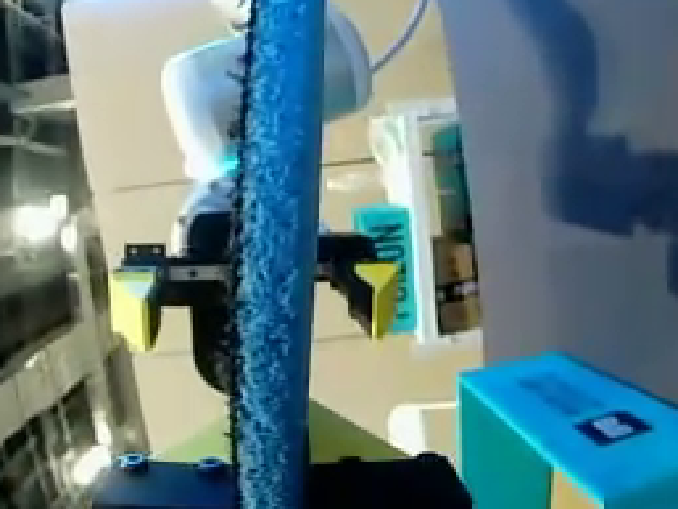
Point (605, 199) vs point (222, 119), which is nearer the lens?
point (222, 119)
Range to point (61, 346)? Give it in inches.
241.9 inches
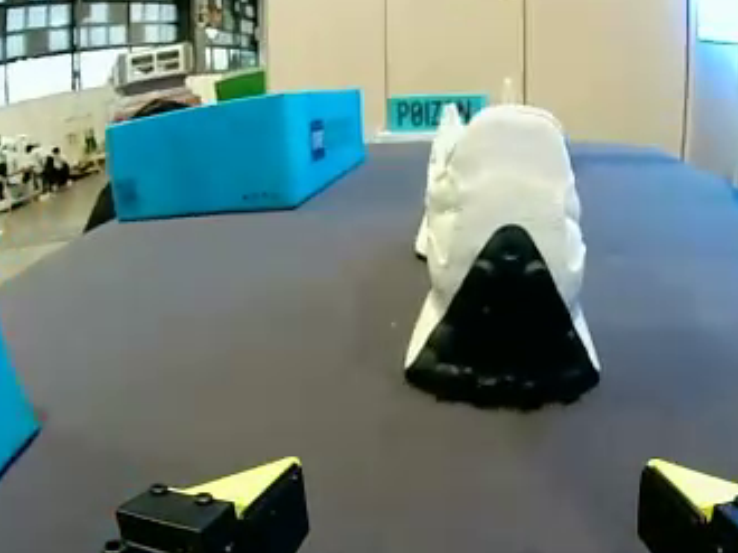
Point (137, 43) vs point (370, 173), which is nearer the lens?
point (370, 173)
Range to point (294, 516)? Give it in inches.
3.9 inches
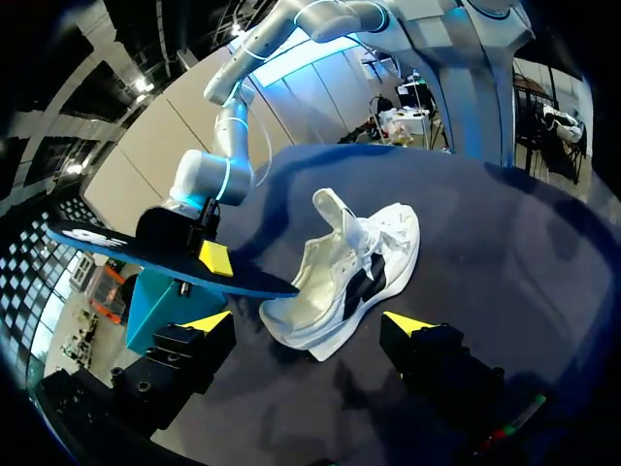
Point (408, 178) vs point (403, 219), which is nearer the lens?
point (403, 219)
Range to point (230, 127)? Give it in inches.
16.4 inches
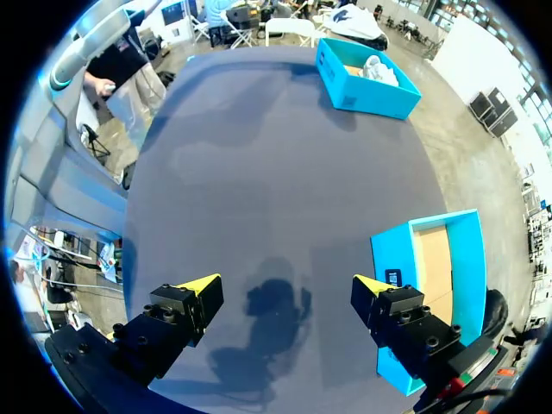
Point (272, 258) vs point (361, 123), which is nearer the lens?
point (272, 258)
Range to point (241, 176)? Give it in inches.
16.2 inches
